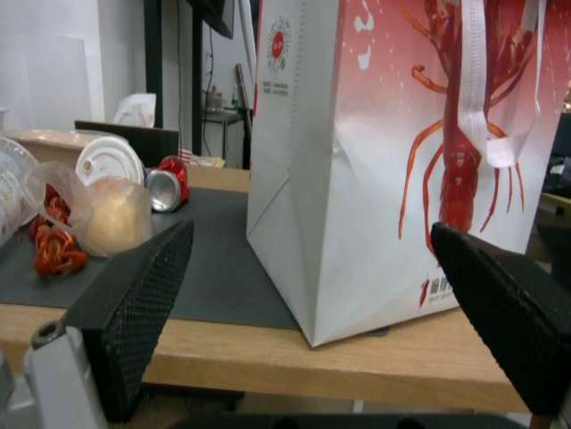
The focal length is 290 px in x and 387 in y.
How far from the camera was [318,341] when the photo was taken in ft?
0.703

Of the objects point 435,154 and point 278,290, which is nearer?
point 435,154

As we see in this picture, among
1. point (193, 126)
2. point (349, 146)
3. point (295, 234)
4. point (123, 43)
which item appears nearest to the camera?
point (349, 146)

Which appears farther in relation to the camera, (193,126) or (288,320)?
(193,126)

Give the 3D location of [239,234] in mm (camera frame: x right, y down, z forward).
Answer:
(-67, 21, 404)

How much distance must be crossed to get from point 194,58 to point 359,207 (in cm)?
136.6

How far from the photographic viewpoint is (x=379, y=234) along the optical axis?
0.697 feet

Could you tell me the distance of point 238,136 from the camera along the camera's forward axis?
248.9cm

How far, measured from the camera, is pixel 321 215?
198 mm

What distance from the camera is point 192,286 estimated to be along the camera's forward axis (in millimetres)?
280

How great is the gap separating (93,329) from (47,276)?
278mm

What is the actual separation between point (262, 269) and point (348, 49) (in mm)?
200

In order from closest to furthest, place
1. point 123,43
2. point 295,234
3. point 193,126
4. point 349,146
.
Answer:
1. point 349,146
2. point 295,234
3. point 123,43
4. point 193,126

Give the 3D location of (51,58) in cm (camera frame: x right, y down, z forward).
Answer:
(-60.4, -29.9, 73.0)

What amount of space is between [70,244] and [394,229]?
0.313 meters

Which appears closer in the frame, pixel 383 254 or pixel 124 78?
pixel 383 254

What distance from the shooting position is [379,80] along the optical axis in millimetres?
187

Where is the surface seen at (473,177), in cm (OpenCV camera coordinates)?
(15.0, -2.3, 23.2)

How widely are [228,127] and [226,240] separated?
1.660m

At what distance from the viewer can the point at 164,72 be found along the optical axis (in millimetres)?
1044

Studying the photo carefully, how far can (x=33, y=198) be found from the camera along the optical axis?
0.311m

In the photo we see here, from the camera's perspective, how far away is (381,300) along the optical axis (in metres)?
0.227

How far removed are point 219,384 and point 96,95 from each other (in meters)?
0.808
